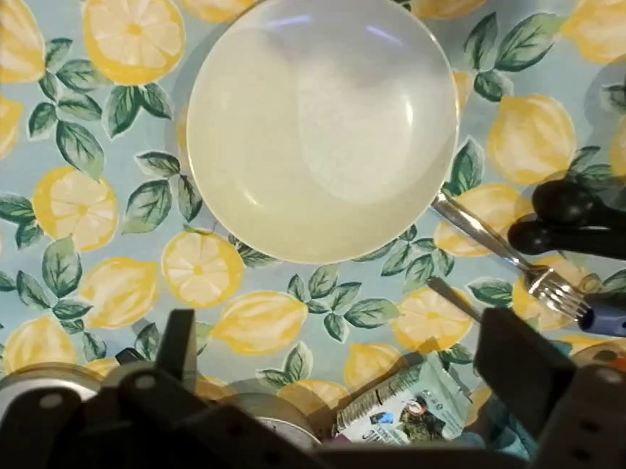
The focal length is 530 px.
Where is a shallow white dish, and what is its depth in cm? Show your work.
Position in the image: (322, 137)
Edges: (186, 132), (459, 132)
Size in the image = 459 − 186 = 273 px
Real size ≈ 21.7 cm
Distance from the camera = focal length × real size / size in the image = 530 × 21.7 / 273 = 42.1 cm
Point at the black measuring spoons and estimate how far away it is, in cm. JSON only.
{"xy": [605, 224], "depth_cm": 42.5}
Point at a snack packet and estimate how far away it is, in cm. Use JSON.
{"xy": [410, 408], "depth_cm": 50.8}
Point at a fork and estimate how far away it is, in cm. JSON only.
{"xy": [496, 245], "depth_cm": 47.7}
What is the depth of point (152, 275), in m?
0.494
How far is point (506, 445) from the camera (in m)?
0.502
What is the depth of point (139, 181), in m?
0.461
